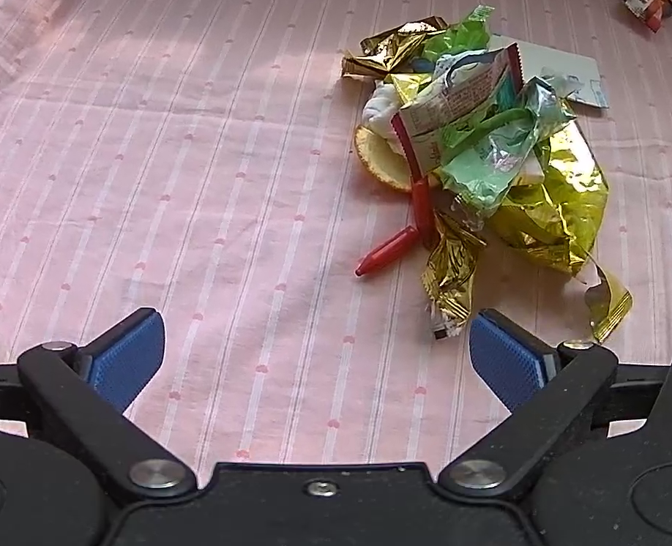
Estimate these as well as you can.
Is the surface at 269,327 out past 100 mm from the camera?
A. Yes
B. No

A. Yes

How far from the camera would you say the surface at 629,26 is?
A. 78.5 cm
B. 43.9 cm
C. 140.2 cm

B. 43.9 cm

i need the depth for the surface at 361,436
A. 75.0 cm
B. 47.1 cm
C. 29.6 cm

C. 29.6 cm

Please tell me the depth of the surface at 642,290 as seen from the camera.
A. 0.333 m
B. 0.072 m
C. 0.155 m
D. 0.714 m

A. 0.333 m

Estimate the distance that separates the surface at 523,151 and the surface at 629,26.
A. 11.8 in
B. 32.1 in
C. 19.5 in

A. 11.8 in

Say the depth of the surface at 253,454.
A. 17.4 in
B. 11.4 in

B. 11.4 in

